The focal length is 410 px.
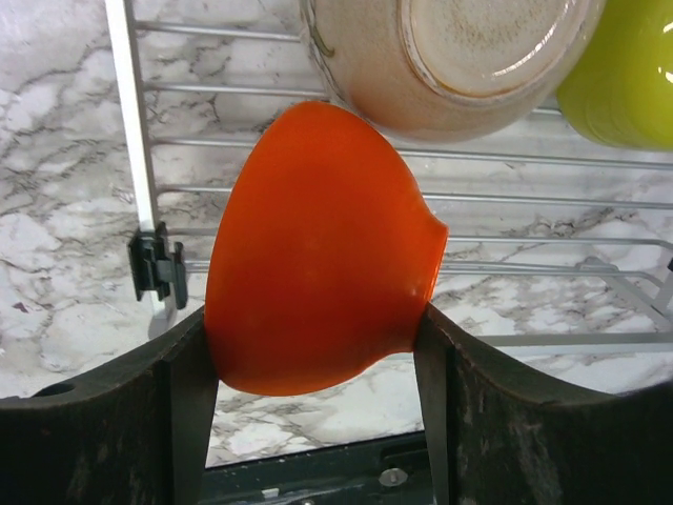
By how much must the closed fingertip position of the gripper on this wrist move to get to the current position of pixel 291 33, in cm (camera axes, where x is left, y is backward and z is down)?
(1.9, -6.2, -13.4)

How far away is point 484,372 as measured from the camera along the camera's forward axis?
3.18 inches

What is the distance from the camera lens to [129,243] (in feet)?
0.578

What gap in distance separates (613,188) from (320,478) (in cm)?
37.0

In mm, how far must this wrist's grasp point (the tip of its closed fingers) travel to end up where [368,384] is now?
228

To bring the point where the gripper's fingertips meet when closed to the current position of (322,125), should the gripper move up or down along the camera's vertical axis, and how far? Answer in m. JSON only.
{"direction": "up", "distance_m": 0.061}

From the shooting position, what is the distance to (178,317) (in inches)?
11.50

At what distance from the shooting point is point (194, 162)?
239 millimetres

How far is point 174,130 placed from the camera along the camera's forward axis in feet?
0.751

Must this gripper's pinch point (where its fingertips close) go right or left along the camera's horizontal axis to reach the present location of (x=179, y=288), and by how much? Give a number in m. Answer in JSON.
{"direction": "left", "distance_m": 0.066}

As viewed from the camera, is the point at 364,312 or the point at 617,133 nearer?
the point at 364,312

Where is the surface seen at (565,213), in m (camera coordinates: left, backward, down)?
(-0.159, -0.289, -0.030)

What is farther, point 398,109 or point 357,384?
point 357,384

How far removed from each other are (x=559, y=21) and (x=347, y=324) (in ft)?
0.359

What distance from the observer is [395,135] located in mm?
160

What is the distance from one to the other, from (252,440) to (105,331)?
0.166m

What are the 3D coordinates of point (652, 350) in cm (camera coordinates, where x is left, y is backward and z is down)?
(-17.5, -22.8, 5.3)

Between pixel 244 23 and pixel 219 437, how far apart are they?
32.8 centimetres

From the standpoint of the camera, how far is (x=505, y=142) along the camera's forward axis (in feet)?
0.839

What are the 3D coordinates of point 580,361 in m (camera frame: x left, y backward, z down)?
(-0.221, -0.374, 0.097)

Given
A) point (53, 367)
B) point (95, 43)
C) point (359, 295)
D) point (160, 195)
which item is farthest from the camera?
point (53, 367)

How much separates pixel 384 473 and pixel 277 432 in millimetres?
127

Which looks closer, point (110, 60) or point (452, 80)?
point (452, 80)

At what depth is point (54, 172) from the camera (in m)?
0.232

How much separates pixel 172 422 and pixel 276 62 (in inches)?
7.40

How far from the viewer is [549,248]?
303 millimetres

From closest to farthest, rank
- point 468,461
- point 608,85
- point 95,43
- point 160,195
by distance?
1. point 468,461
2. point 608,85
3. point 95,43
4. point 160,195
